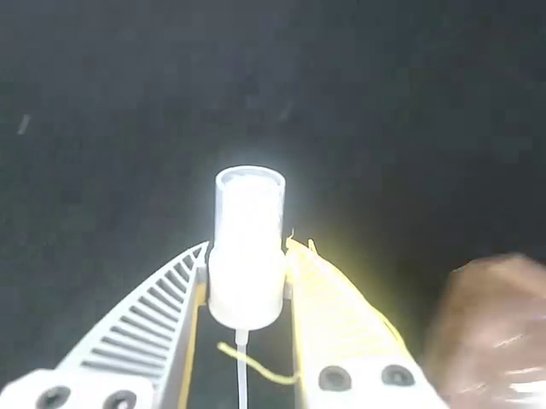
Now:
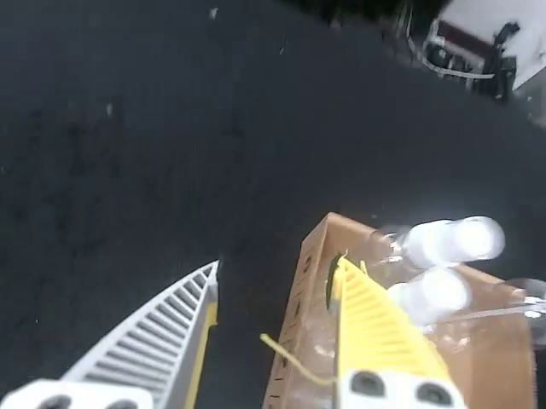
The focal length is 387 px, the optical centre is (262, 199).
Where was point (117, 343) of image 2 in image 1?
on the gripper
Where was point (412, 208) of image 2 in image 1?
out of view
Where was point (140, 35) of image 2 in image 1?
[315, 47]
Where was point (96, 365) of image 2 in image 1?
on the gripper
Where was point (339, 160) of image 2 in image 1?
[524, 197]
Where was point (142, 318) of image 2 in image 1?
on the gripper
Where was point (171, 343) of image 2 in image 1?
on the gripper
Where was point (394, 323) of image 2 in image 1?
on the gripper
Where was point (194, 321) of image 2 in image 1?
on the gripper
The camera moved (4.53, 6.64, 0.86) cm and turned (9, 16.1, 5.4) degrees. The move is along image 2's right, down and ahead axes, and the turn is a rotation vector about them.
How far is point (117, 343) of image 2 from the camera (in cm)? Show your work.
Match in image 1: it moves with the camera, so can't triangulate
Depth ≈ 8.5 cm
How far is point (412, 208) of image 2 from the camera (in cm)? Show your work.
Match in image 1: out of view, so can't triangulate
Depth ≈ 32.7 cm
